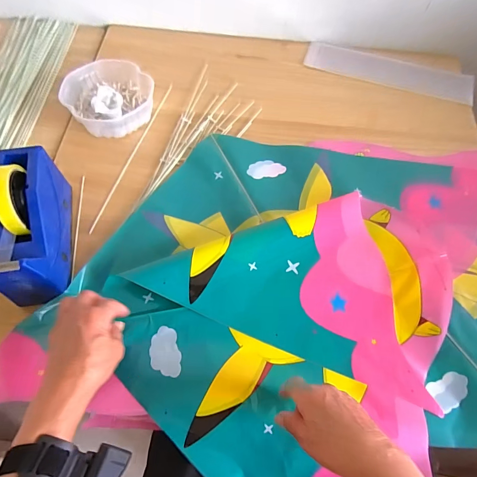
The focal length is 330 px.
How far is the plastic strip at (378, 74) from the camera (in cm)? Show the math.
Edge pixels: (306, 52), (473, 91)
Physical size ~ 36.7 cm
Size in the image = sqrt((473 - 306)**2 + (91 - 52)**2) = 171 px
Depth = focal length * physical size / size in the image = 330 * 36.7 / 171 = 70.8 cm
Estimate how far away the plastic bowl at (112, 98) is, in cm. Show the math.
Edge pixels: (57, 96), (153, 96)
Physical size ~ 17.6 cm
Size in the image = 153 - 57 = 96 px
Depth = focal length * physical size / size in the image = 330 * 17.6 / 96 = 60.5 cm
